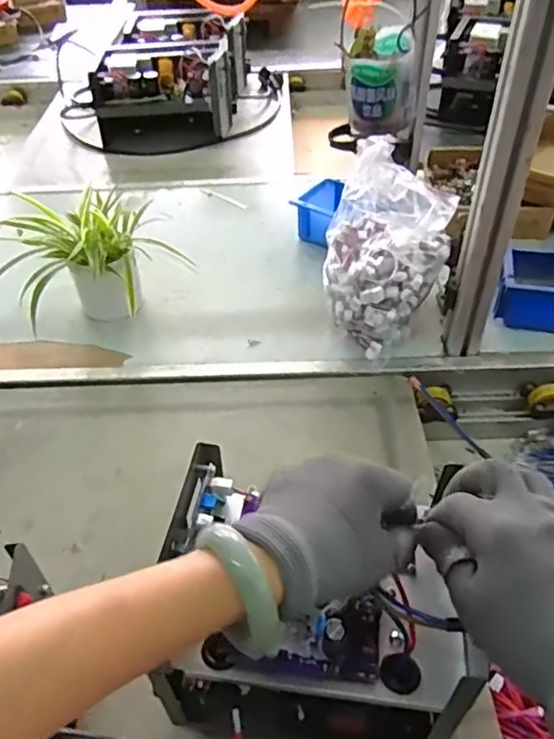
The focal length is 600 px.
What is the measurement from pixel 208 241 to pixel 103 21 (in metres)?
1.542

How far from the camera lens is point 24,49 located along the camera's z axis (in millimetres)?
1756

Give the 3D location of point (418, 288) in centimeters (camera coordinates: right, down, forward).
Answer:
(17.5, -10.1, 74.4)

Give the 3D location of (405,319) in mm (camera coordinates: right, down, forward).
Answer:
(171, -67, 802)

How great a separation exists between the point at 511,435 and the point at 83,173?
96.4 cm

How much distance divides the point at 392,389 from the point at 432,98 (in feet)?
2.810

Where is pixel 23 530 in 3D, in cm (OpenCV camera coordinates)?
(-27.0, 17.1, 63.3)

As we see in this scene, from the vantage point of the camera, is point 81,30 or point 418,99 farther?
point 81,30

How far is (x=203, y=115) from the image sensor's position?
126.2 centimetres

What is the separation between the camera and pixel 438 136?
1268 millimetres

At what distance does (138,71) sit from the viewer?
1.237m

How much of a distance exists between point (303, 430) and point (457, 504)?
1.159 ft

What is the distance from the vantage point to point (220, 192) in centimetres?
115.8

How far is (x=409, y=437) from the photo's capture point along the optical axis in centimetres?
70.2

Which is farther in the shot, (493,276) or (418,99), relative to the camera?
(418,99)

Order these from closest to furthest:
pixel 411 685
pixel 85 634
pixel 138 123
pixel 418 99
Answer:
pixel 85 634 → pixel 411 685 → pixel 418 99 → pixel 138 123

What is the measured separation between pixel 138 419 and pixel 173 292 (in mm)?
239

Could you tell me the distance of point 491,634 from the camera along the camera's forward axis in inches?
12.98

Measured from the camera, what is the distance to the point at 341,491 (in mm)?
349

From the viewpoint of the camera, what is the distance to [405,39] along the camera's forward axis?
50.9cm

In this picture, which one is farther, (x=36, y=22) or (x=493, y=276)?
(x=36, y=22)

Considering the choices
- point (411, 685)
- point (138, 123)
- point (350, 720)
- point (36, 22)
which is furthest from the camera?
point (36, 22)

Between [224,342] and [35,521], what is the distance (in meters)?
0.329
